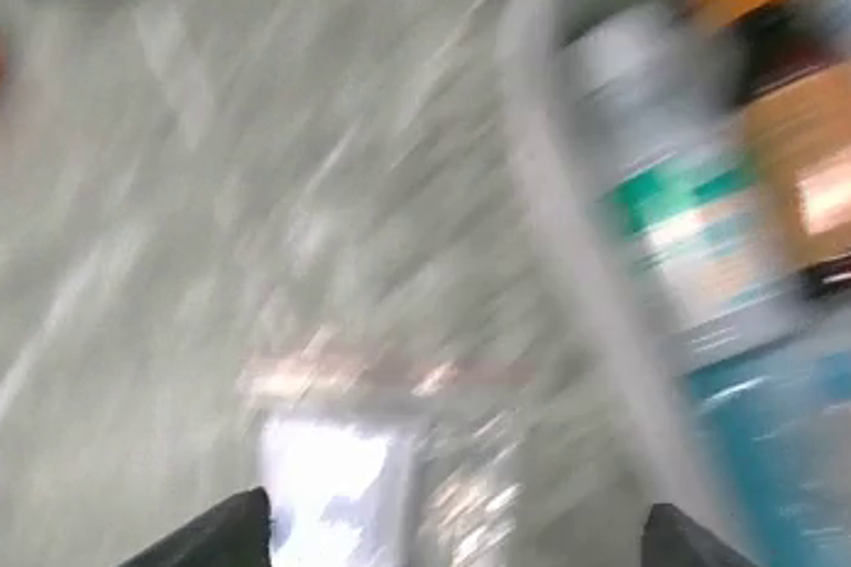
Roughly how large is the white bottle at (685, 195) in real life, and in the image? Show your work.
Real size ≈ 10.2 cm
Opposite edges: (616, 14), (745, 350)
Size in pixels = √((745 - 616)² + (350 - 14)²) = 360 px
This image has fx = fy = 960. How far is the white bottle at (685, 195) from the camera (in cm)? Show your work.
Depth = focal length · real size / size in pixels = 960 · 10.2 / 360 = 27.2 cm
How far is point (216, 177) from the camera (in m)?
0.318
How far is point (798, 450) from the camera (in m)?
0.281
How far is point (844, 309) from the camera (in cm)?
28.4
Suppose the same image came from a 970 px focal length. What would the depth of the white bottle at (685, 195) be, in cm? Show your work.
Depth = focal length · real size / size in pixels = 970 · 10.2 / 360 = 27.5 cm
